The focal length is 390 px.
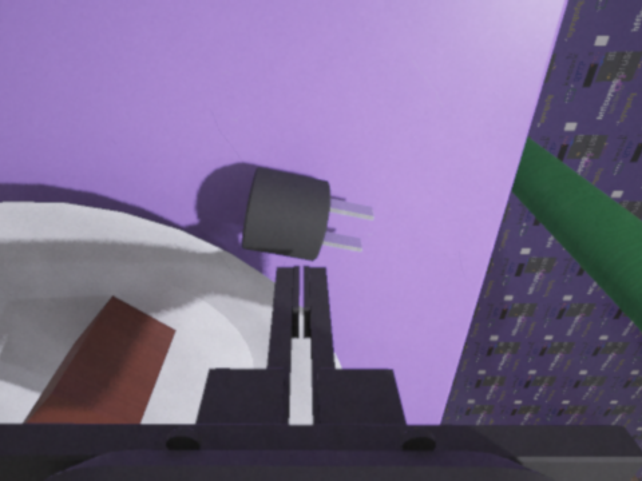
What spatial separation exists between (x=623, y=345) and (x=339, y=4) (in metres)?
1.817

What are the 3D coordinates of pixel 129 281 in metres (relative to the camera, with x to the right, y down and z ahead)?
(-0.077, 0.016, 0.153)

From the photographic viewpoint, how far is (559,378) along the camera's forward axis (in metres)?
1.590

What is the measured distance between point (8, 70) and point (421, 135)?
0.419 ft

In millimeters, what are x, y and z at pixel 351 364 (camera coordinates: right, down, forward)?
(14, 60, 190)

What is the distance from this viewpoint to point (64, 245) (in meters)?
0.133

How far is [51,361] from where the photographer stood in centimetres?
18.0

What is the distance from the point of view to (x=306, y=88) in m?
0.118

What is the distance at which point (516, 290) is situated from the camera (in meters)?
1.327

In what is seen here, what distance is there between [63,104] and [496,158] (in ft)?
0.460

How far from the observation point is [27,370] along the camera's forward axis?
7.23 inches

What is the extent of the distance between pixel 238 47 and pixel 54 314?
0.450 ft

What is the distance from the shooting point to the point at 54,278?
152 mm

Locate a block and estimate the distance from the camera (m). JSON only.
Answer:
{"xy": [107, 370], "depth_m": 0.136}

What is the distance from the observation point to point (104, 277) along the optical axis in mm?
152

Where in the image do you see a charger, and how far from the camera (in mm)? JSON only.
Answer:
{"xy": [294, 215], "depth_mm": 113}

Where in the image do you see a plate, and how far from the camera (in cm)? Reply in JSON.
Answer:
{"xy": [38, 290], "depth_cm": 15.5}
